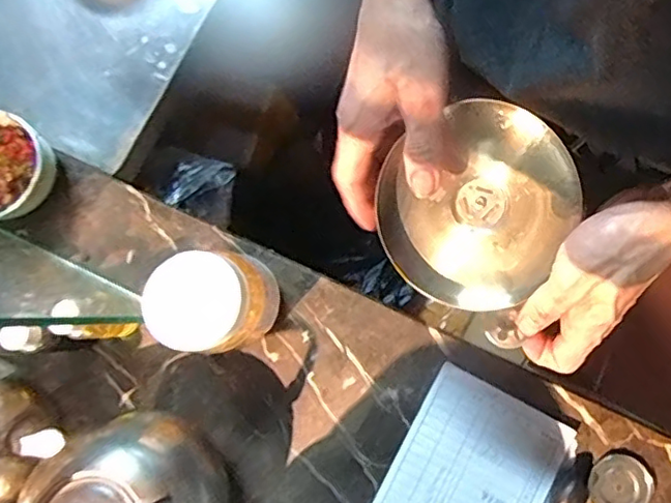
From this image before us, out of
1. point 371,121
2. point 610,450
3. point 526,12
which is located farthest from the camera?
point 610,450

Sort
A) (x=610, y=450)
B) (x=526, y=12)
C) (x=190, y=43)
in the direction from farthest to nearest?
(x=190, y=43)
(x=610, y=450)
(x=526, y=12)

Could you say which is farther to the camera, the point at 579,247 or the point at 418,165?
the point at 418,165

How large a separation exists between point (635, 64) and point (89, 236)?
529 millimetres

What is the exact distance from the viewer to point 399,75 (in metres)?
0.361

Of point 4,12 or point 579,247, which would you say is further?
point 4,12

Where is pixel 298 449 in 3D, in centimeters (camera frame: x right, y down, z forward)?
(-2.6, 17.4, 58.2)

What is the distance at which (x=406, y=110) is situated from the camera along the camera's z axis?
369 mm

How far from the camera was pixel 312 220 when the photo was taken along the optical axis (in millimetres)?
1229

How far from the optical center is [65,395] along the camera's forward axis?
1.985 ft

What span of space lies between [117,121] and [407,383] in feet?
1.269

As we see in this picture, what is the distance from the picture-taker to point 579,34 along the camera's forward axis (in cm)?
28.3

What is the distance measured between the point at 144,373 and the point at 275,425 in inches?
5.06

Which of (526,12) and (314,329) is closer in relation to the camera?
(526,12)

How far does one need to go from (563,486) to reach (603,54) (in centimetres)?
39.0

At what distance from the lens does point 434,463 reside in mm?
550

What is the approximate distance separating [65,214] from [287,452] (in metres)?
0.307

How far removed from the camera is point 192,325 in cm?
50.8

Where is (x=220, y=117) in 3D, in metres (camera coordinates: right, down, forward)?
(-0.184, -0.228, 1.077)

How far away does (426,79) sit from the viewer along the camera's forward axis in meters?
0.359

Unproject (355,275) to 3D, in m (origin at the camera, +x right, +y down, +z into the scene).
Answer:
(0.043, 0.041, 1.116)

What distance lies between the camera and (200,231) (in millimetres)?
620

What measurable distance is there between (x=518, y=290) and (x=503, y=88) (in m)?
0.134
